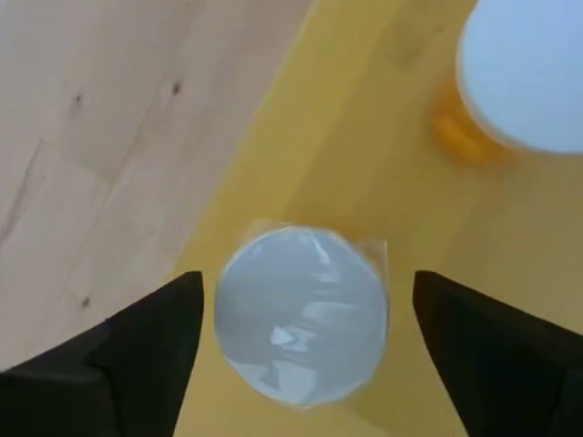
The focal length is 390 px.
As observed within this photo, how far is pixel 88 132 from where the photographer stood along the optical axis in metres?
0.18

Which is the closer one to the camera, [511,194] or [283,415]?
[511,194]

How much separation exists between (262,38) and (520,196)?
0.12m

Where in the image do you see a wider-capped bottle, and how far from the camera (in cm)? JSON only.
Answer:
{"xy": [558, 73], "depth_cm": 8.5}

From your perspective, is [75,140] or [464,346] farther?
[75,140]

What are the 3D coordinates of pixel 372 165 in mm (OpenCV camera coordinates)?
(32, -21, 159)

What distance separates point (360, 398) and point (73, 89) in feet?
0.63

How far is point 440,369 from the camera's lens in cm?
9.5

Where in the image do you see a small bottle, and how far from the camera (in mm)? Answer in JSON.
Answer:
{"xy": [303, 316], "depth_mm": 97}

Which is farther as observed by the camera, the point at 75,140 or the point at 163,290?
the point at 75,140

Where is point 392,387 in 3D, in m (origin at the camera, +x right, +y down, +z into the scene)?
(0.041, 0.069, 0.160)

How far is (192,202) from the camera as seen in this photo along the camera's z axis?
0.17 m

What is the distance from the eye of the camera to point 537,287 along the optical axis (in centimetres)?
14.9

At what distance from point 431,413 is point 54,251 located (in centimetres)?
18.7

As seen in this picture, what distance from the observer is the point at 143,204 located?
7.03 inches

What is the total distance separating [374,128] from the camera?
0.16 metres

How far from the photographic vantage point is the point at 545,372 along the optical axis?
0.06 meters

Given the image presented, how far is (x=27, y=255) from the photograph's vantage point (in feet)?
0.63

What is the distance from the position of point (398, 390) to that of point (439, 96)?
0.12m
